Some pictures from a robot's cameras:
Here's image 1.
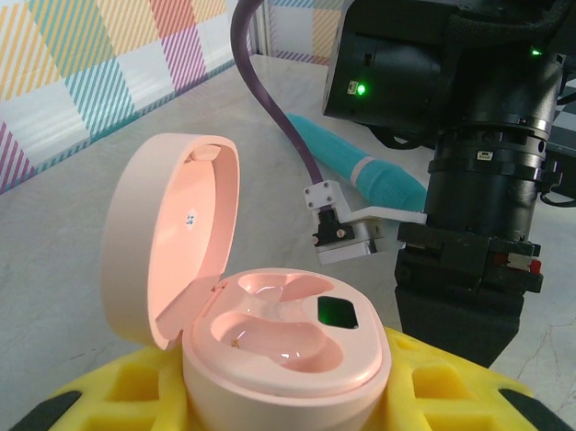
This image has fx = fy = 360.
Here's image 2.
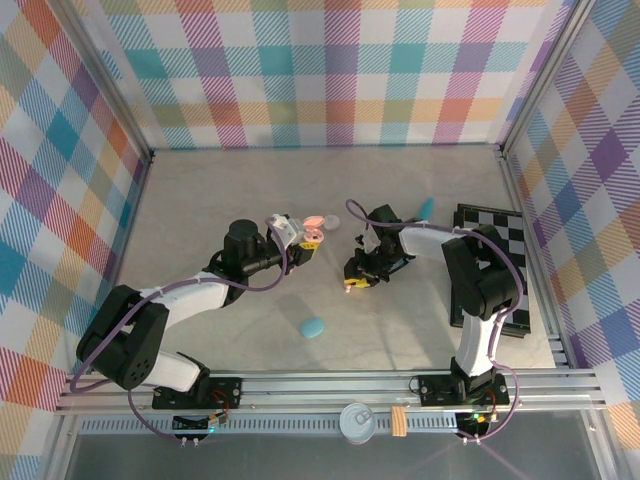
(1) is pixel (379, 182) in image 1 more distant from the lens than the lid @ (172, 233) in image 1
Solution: Yes.
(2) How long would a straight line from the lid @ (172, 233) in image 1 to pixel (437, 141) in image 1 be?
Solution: The lid @ (172, 233) in image 1 and pixel (437, 141) in image 1 sit about 17.9 cm from each other.
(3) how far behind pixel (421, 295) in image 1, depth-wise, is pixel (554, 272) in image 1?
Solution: The camera's distance to pixel (554, 272) in image 1 is greater than its distance to pixel (421, 295) in image 1 by 10.3 cm.
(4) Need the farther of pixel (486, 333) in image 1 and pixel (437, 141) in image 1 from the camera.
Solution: Comparing pixel (486, 333) in image 1 with pixel (437, 141) in image 1, the object at greater depth is pixel (437, 141) in image 1.
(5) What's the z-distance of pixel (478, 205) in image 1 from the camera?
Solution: Pixel (478, 205) in image 1 has a depth from the camera of 18.7 cm.
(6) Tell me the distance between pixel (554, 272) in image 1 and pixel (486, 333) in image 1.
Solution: The actual distance between pixel (554, 272) in image 1 and pixel (486, 333) in image 1 is close to 17.0 cm.
